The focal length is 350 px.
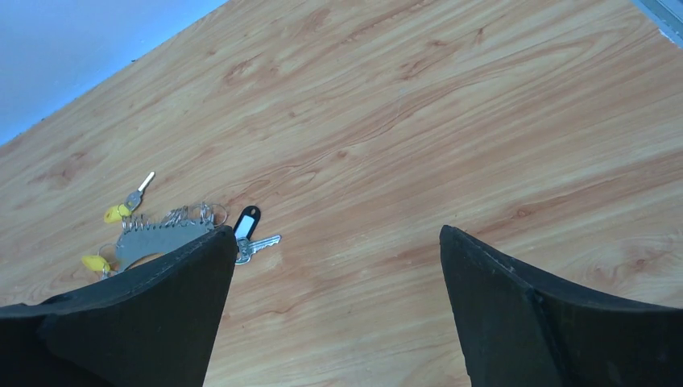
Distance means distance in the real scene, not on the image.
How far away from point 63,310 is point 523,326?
0.312 ft

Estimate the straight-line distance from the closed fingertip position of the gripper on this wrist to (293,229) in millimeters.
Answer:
173

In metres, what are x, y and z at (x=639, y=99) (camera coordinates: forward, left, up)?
(0.244, -0.215, 0.066)

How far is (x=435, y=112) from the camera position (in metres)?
0.30

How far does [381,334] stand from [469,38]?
0.27m

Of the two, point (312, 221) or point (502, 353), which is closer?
point (502, 353)

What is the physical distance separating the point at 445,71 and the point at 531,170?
0.12 m

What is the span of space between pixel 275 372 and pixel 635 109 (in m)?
0.33

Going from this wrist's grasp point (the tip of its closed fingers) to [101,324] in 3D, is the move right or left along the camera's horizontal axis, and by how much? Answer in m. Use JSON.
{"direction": "left", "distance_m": 0.040}

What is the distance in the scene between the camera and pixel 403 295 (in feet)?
0.85

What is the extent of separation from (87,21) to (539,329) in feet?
2.18

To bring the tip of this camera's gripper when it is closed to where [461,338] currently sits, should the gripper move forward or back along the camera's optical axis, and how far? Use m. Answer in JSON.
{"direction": "back", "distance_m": 0.027}

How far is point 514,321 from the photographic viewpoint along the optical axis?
8.5cm

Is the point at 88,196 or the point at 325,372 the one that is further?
the point at 88,196

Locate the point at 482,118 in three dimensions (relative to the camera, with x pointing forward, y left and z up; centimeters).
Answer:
(28.5, -11.9, 6.0)

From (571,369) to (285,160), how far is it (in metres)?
0.31

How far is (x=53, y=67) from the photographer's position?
558mm

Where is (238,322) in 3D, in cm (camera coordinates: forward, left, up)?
(30.5, 8.9, -11.6)

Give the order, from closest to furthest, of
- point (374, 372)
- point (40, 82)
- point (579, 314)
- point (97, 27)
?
point (579, 314)
point (374, 372)
point (97, 27)
point (40, 82)

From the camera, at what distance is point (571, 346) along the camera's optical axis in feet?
0.21

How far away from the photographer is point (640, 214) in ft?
0.72

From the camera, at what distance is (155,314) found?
8.5 cm

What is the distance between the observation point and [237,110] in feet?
1.34

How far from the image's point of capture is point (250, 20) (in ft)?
1.53

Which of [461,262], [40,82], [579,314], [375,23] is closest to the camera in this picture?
[579,314]

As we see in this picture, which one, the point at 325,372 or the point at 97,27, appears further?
the point at 97,27

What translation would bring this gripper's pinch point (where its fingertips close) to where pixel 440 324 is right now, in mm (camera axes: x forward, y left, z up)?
(92, -78, -75)
